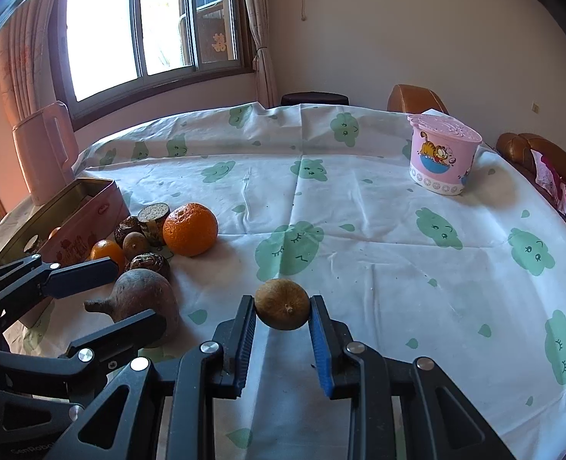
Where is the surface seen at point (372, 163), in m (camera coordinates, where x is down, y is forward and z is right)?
(-0.096, 0.308, 0.126)

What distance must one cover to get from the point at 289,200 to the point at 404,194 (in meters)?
0.136

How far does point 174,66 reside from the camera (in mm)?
1301

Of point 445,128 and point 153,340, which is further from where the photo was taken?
point 445,128

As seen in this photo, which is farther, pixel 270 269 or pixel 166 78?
pixel 166 78

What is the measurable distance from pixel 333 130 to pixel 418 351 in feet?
1.025

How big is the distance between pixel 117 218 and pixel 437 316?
325 millimetres

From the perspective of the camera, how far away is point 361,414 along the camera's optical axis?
46 millimetres

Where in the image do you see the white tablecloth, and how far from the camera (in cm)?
(373, 253), 17.7 cm

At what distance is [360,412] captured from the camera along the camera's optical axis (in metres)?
0.047

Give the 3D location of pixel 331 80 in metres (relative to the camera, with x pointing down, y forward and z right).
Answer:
(-1.496, 1.969, 0.485)

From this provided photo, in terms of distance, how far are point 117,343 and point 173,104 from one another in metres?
1.680

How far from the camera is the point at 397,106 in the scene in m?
1.122

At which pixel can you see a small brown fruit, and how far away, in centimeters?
(282,303), 10.5 centimeters

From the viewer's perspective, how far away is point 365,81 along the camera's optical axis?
184.8cm

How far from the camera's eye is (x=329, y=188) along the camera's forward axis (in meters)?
0.254

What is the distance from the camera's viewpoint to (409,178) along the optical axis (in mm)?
278

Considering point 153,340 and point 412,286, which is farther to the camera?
point 412,286

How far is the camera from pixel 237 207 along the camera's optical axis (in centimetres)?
23.2
